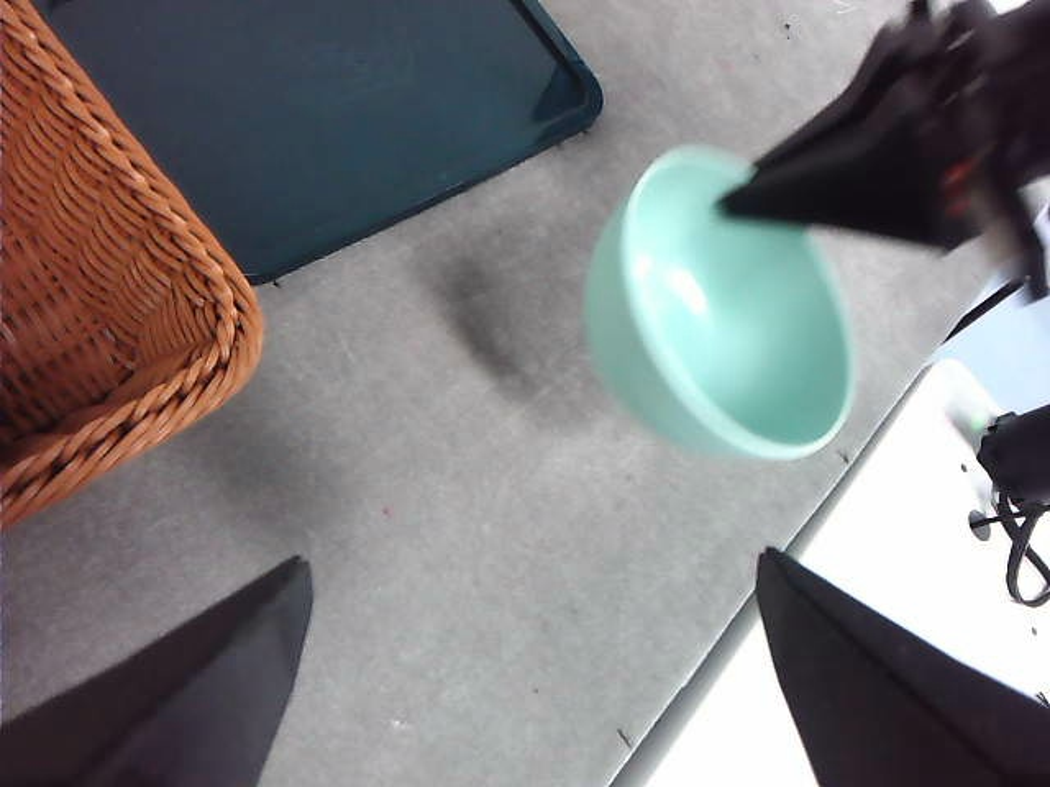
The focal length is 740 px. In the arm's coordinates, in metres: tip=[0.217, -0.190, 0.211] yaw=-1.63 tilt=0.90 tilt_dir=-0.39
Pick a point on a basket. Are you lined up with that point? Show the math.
Basket: at (133, 327)
Where the gripper would land, going straight down: (344, 691)
Error right in the image ≈ -0.096 m
Error up in the image ≈ 0.119 m
Image right, in the arm's axes = (cos(yaw), sin(yaw)) = (cos(-1.63), sin(-1.63)) = (-0.059, -0.998)
Image up, in the arm's axes = (-sin(yaw), cos(yaw)) = (0.998, -0.059)
Move = error right * image right + error up * image up = -0.096 * (-0.059, -0.998) + 0.119 * (0.998, -0.059) = (0.124, 0.089) m
Goal = tip + move = (0.217, -0.190) + (0.124, 0.089) = (0.341, -0.101) m
Distance to move = sqrt(0.124^2 + 0.089^2) = 0.153 m
Lined up (within 0.02 m)? 0.153 >= 0.02, so no
